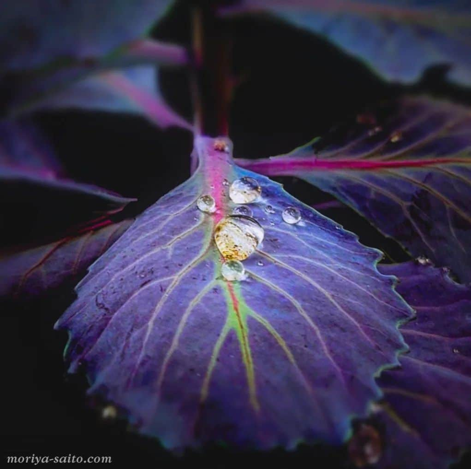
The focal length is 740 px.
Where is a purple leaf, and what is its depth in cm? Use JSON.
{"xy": [240, 326], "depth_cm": 10.9}
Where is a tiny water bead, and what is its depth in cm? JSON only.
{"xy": [238, 237], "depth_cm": 11.7}
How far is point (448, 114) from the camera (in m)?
0.139
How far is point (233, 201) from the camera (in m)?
0.125
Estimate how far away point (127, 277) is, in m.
0.116
